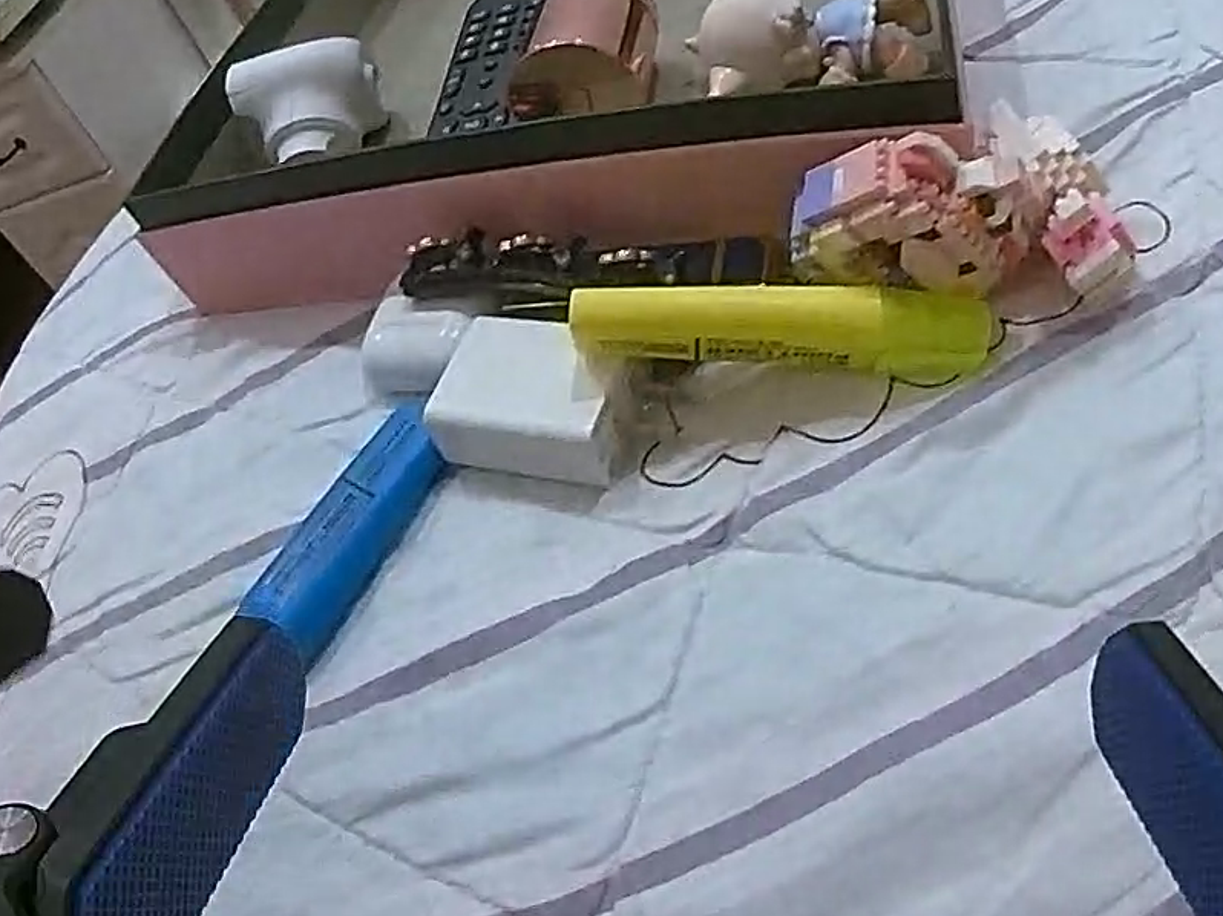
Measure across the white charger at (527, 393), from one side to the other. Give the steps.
Real span ~ 4.1 cm
Edge pixels: (516, 473), (539, 320)
Apparent span = sqrt((539 - 516)**2 + (473 - 320)**2) = 155 px
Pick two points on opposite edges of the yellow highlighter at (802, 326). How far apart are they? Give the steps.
Real span ~ 10.3 cm
Edge pixels: (571, 308), (991, 341)
Apparent span = sqrt((991 - 571)**2 + (341 - 308)**2) = 421 px
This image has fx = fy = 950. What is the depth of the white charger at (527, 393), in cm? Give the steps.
Depth = focal length * real span / apparent span = 950 * 4.1 / 155 = 25.1 cm
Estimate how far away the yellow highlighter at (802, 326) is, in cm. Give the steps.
Depth = focal length * real span / apparent span = 950 * 10.3 / 421 = 23.2 cm
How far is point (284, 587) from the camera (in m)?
0.226
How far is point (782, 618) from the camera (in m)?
0.202
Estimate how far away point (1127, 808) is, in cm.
15.6
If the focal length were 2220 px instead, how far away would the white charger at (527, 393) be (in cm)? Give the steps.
Depth = focal length * real span / apparent span = 2220 * 4.1 / 155 = 58.7 cm
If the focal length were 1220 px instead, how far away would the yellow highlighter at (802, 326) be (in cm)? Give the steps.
Depth = focal length * real span / apparent span = 1220 * 10.3 / 421 = 29.8 cm
